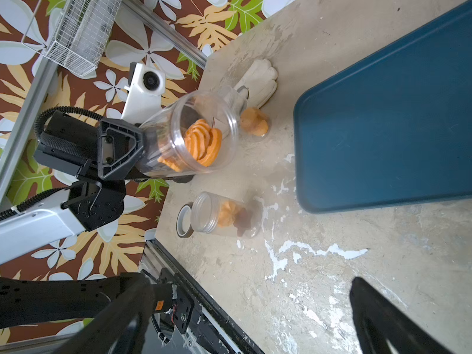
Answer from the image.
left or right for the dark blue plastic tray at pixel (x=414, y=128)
right
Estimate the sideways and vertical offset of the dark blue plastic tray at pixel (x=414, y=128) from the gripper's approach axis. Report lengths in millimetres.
right 208, then up 26
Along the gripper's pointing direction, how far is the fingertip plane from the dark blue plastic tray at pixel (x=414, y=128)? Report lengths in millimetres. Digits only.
190
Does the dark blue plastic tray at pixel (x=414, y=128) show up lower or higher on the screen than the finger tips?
higher
